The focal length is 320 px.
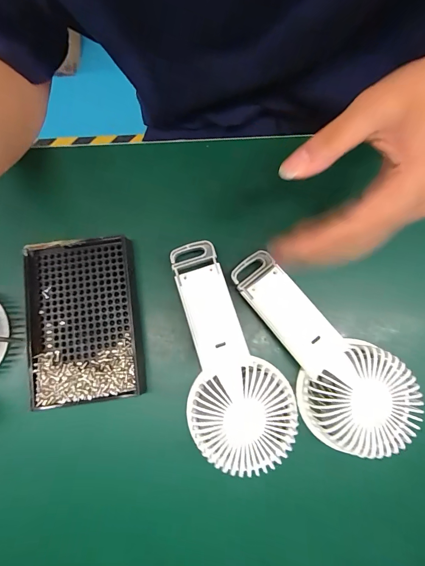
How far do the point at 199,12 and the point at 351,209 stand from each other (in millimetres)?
194

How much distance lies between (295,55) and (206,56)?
0.251ft

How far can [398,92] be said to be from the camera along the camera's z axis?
17.6cm

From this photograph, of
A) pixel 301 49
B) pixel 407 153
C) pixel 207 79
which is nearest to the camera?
pixel 407 153

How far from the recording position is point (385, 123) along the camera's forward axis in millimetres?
178

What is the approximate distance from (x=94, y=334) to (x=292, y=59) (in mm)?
291

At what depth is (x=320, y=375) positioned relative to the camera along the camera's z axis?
0.24m

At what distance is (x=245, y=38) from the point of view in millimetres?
259

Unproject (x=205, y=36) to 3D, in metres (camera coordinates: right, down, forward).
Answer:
(-0.006, -0.203, 0.260)

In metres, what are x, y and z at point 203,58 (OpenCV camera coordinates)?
(-0.008, -0.200, 0.282)

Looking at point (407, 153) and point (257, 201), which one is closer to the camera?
point (407, 153)

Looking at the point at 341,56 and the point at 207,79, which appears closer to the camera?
the point at 341,56

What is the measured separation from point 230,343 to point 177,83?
25.6cm

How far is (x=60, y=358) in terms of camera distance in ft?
0.88

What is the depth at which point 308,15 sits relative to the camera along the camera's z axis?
231 mm

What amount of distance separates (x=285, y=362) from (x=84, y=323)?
177 millimetres

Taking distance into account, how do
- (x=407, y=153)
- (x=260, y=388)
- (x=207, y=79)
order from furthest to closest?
(x=207, y=79) > (x=260, y=388) > (x=407, y=153)

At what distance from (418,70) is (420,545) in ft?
1.37

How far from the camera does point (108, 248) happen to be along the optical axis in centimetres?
28.4

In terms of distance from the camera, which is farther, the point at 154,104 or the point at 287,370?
the point at 154,104

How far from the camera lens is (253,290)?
0.851 ft

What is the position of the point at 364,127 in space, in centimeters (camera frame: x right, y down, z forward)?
(8.6, -8.8, 18.0)

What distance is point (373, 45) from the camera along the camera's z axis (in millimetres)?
246
